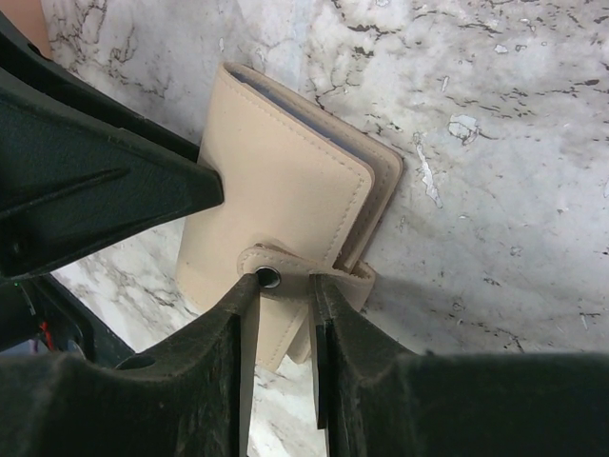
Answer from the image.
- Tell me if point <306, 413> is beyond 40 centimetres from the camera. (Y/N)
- N
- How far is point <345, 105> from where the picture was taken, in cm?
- 13.6 centimetres
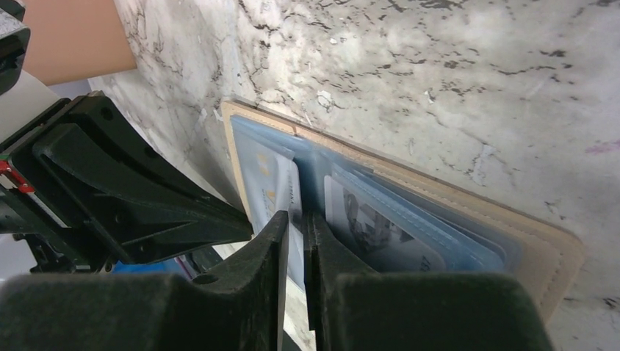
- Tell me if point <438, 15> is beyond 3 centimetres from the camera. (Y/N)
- Y
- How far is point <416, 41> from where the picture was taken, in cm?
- 8.3 centimetres
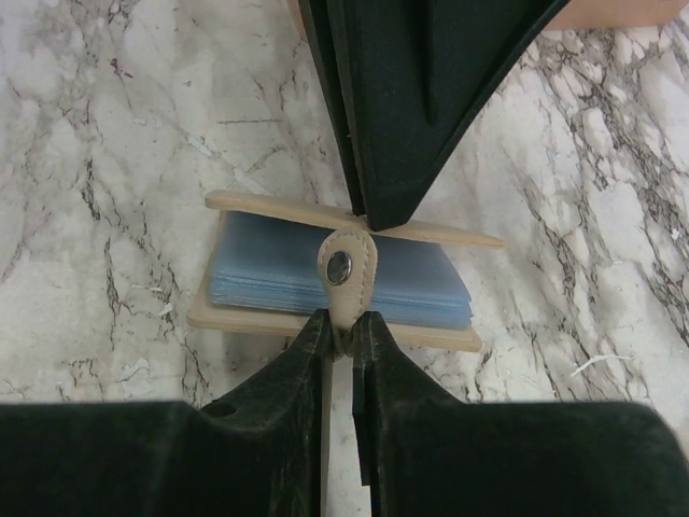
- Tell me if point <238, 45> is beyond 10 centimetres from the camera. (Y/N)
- Y
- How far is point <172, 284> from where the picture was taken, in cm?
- 20.1 centimetres
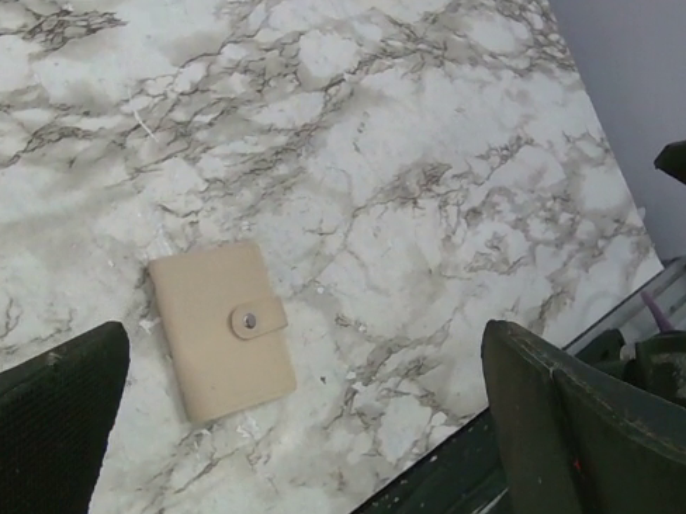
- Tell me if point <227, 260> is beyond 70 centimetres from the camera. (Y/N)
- N
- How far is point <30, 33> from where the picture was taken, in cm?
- 37.7 centimetres
